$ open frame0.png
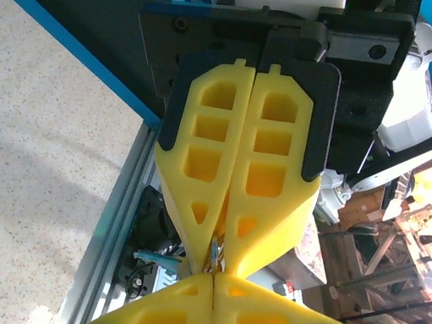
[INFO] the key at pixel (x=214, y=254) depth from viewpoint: 91 millimetres
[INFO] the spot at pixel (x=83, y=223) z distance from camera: 479 millimetres
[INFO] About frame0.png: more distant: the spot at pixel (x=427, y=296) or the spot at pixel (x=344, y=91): The spot at pixel (x=427, y=296)
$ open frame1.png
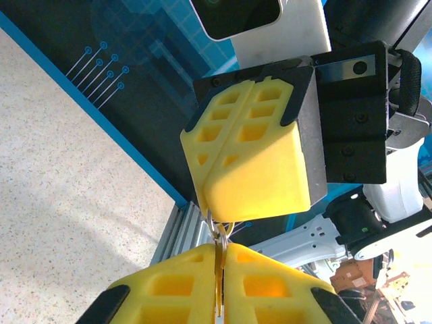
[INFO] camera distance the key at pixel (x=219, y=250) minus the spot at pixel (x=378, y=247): -305 millimetres
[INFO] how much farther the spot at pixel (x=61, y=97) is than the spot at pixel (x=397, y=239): 223 millimetres
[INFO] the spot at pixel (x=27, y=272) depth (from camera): 351 millimetres
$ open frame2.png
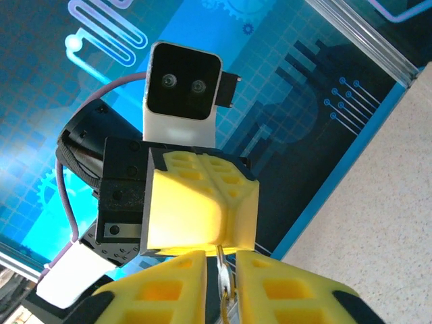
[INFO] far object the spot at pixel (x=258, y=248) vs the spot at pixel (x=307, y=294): The spot at pixel (x=258, y=248)
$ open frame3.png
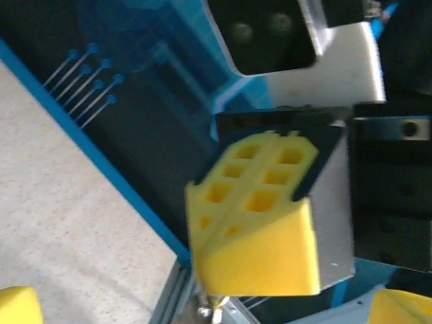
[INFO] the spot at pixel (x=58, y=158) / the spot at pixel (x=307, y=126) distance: 571 millimetres
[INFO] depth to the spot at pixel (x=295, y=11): 140 millimetres
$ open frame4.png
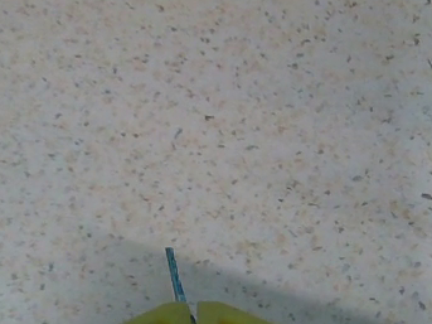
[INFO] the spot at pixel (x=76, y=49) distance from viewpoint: 309 millimetres
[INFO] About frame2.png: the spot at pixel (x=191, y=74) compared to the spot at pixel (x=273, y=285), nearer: The spot at pixel (x=273, y=285)
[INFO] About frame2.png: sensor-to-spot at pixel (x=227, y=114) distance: 721 millimetres
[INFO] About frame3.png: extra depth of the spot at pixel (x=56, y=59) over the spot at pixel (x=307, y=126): 560 millimetres
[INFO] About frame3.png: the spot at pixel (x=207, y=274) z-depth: 114 millimetres
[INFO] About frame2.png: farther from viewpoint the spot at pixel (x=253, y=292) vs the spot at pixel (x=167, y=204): The spot at pixel (x=167, y=204)
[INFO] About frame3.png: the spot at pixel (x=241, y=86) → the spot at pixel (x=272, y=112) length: 511 millimetres
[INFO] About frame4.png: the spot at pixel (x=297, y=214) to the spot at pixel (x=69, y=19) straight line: 200 millimetres
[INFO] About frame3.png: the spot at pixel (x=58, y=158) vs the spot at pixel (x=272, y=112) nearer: The spot at pixel (x=272, y=112)
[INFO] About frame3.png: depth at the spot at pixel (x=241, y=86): 672 millimetres
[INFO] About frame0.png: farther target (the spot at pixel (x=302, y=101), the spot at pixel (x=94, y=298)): The spot at pixel (x=94, y=298)
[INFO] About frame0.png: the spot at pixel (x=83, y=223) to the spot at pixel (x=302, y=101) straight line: 449 millimetres
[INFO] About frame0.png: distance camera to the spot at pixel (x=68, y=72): 601 millimetres
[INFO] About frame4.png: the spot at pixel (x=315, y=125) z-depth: 236 millimetres
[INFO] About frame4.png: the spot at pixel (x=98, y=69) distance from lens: 297 millimetres
